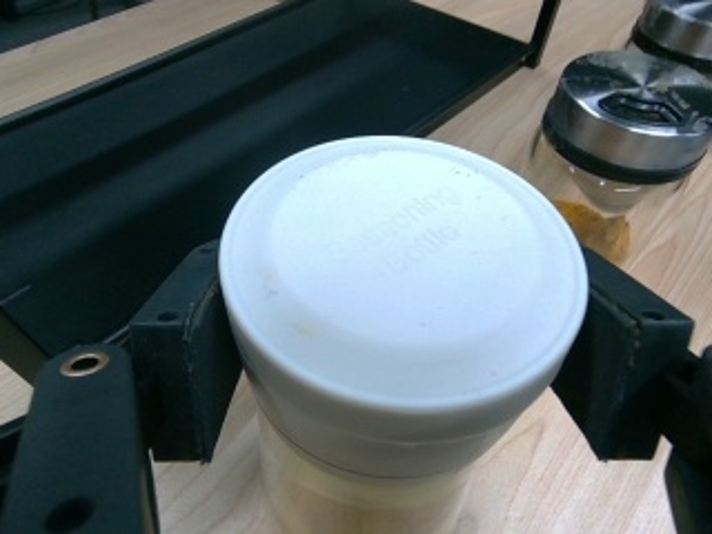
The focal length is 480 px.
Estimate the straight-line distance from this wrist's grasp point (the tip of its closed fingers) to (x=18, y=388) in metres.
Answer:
0.178

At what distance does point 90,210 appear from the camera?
0.265m

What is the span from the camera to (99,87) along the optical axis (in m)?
0.346

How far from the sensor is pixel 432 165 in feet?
0.319

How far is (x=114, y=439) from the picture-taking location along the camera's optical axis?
5.6 centimetres

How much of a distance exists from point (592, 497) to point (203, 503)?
153mm

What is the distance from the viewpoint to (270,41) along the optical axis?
40.6cm

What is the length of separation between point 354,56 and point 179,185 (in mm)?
194

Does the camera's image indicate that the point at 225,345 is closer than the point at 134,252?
Yes

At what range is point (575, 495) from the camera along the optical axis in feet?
0.640

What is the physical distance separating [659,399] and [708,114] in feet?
0.662

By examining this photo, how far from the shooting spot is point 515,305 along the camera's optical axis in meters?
0.078

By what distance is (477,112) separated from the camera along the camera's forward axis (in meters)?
0.347

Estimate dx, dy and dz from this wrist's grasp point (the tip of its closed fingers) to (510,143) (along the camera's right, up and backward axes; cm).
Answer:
(9.4, 8.8, -20.8)

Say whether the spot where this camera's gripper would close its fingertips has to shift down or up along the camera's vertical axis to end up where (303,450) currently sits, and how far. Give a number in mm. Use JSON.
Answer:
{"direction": "down", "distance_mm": 26}

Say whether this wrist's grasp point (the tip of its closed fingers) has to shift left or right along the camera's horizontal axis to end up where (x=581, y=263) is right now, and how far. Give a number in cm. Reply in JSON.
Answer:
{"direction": "right", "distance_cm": 3.1}

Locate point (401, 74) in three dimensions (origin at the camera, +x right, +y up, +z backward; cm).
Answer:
(3.5, 14.9, -37.2)

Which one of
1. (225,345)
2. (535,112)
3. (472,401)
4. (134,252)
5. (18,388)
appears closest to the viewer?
(472,401)

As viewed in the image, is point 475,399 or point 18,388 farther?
point 18,388

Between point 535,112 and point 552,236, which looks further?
point 535,112

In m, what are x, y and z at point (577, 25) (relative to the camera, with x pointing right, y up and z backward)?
(0.208, 0.227, -0.453)

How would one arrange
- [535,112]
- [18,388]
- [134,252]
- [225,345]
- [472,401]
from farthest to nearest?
1. [535,112]
2. [134,252]
3. [18,388]
4. [225,345]
5. [472,401]

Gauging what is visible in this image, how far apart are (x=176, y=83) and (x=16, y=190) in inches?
5.51

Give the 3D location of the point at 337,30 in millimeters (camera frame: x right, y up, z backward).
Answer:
(-17, 209, -423)

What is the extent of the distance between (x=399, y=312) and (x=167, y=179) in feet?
0.808

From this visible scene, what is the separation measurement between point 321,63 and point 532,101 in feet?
0.540

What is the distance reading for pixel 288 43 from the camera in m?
0.403
